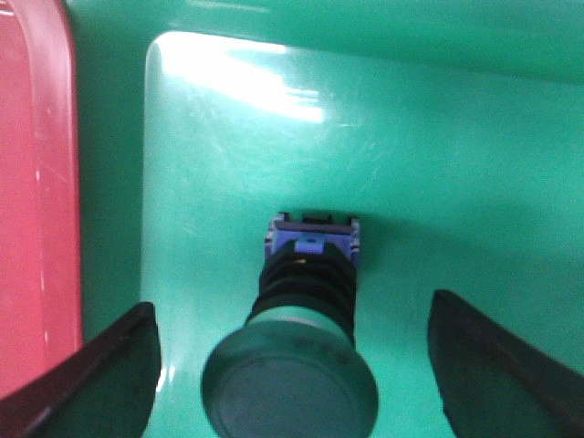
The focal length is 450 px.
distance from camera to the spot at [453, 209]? 157 mm
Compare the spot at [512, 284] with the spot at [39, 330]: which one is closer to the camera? the spot at [512, 284]
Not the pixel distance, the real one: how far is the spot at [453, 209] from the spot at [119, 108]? 119 mm
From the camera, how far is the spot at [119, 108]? 150 mm
